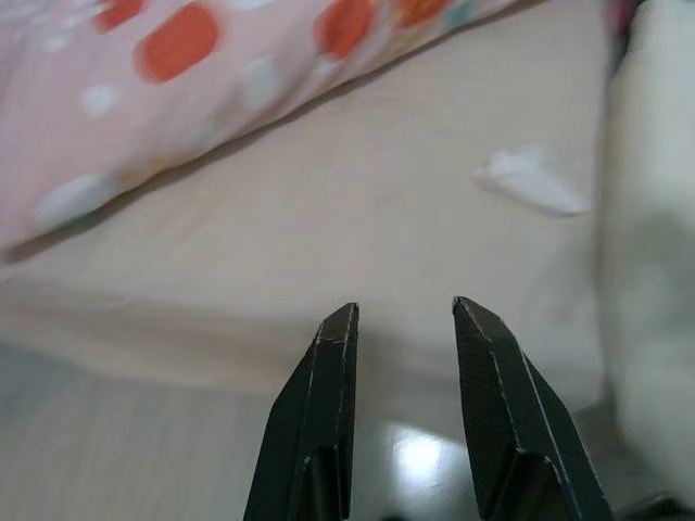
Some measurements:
Tell me the actual length of the small crumpled white scrap. No need to be exact. Answer in a sentence.
Taking its longest dimension, the small crumpled white scrap measures about 3 inches.
For the small crumpled white scrap, is its width over 1.3 inches?
yes
I want to know how far the small crumpled white scrap is from the camera. No need to be exact. Answer in a sentence.
Measured from the camera, the small crumpled white scrap is 14 inches away.
